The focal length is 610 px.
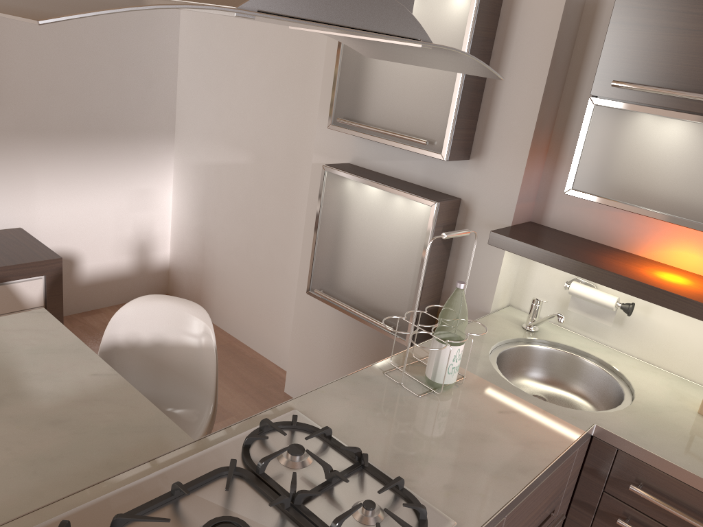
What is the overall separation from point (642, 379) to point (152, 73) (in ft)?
10.1

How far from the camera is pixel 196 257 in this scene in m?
3.90

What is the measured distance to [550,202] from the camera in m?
2.25

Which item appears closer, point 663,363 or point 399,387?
point 399,387

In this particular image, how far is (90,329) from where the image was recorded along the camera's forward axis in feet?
11.8

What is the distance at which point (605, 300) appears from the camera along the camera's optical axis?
6.82 ft

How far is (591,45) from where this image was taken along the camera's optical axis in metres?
2.07

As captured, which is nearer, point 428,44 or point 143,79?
point 428,44

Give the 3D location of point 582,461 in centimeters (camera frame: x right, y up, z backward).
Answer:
(65, -56, -172)

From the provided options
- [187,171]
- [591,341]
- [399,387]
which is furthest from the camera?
[187,171]

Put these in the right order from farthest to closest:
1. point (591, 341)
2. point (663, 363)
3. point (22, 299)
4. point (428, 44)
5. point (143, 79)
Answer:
point (143, 79)
point (22, 299)
point (591, 341)
point (663, 363)
point (428, 44)

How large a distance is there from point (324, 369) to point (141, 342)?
106 cm

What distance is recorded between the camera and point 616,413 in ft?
5.77

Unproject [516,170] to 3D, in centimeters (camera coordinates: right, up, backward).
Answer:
(59, 33, -216)

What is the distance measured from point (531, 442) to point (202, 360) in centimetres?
115

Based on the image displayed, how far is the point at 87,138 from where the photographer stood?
11.3ft

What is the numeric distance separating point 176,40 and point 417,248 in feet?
7.40

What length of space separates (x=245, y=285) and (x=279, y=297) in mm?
299

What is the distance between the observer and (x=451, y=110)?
211 centimetres

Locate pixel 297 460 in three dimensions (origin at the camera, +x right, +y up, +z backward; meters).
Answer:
(-0.12, -0.43, -1.33)

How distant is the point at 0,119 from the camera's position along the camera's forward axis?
3088 millimetres

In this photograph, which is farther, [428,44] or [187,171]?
[187,171]

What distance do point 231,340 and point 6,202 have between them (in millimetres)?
1437
